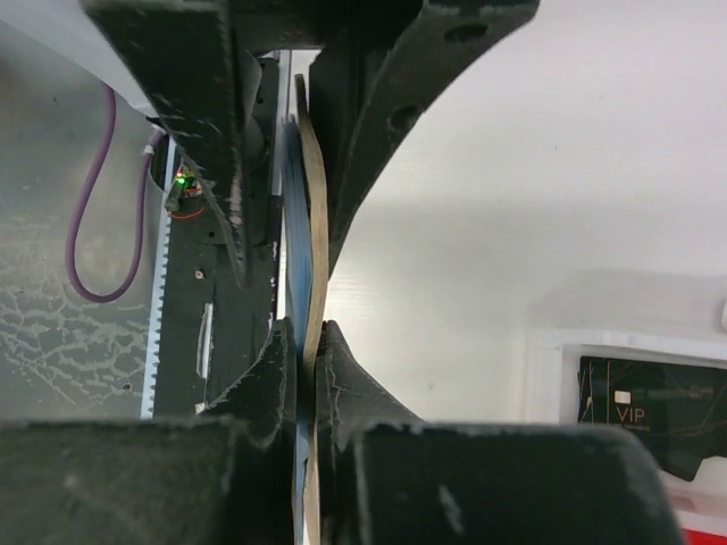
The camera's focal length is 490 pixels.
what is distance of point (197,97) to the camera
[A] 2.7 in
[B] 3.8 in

[B] 3.8 in

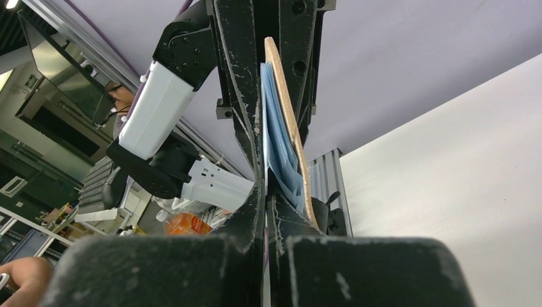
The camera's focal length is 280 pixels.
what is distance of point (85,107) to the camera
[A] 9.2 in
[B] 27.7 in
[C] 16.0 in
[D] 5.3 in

[B] 27.7 in

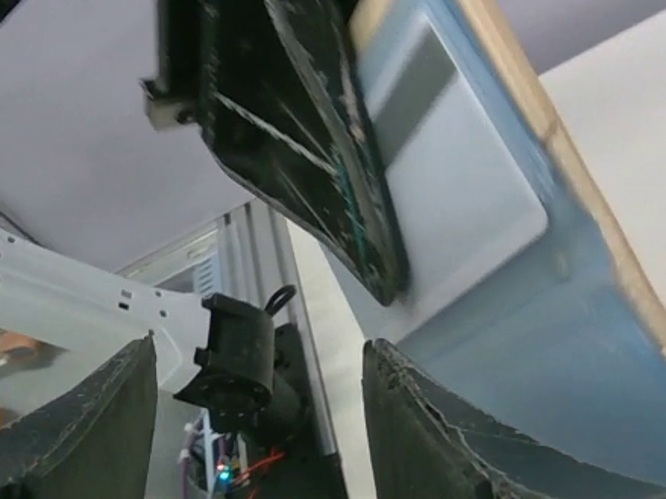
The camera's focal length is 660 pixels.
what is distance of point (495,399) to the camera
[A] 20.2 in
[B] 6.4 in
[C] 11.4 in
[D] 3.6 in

[B] 6.4 in

